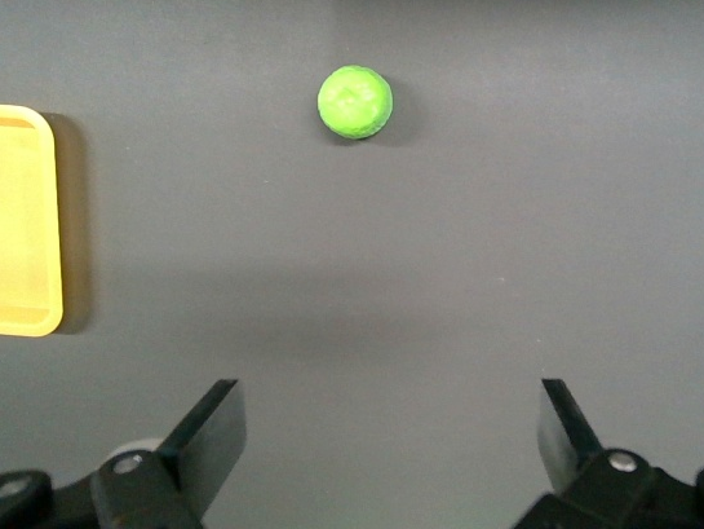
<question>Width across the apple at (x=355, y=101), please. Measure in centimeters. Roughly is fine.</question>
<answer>7</answer>
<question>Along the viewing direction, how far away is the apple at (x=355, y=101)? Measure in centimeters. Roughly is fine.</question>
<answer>48</answer>
